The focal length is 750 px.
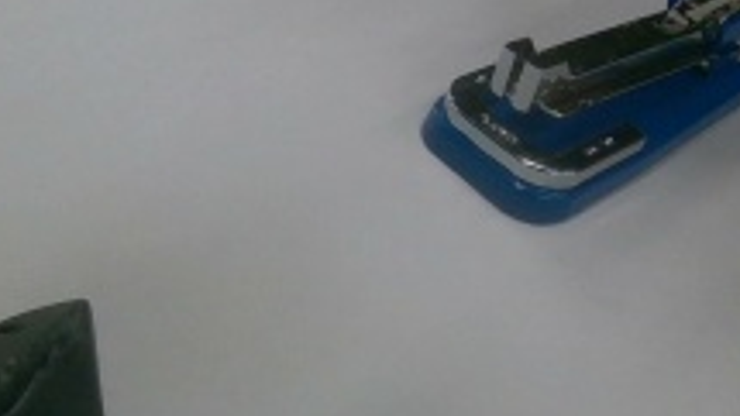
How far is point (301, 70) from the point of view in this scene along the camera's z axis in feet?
0.87

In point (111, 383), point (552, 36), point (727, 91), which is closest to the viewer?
point (111, 383)

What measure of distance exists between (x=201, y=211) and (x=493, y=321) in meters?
0.09

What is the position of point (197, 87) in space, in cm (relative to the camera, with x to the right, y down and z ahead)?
(-5.7, -3.9, 24.9)

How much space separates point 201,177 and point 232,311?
1.98 inches

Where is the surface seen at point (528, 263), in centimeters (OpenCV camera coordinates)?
(4.5, 1.6, 21.3)

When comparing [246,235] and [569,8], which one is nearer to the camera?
[246,235]

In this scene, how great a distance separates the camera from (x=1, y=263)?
185mm

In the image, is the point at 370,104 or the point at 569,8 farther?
the point at 569,8

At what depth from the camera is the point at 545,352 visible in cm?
19.1

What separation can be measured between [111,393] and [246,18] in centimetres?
16.4

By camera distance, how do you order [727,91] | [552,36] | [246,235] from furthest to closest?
[552,36], [727,91], [246,235]

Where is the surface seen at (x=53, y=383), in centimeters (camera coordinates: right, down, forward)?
(-3.5, 1.9, 7.9)

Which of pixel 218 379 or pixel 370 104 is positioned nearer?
pixel 218 379

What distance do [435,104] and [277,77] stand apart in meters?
0.06

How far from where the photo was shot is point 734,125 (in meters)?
0.28

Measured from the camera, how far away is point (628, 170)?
23.7cm

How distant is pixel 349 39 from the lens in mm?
284

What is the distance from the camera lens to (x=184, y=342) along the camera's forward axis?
0.578 ft

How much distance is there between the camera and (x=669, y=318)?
206 millimetres

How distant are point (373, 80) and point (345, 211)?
0.07m

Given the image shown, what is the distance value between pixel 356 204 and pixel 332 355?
0.180 ft

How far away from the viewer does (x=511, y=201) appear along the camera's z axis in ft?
0.73
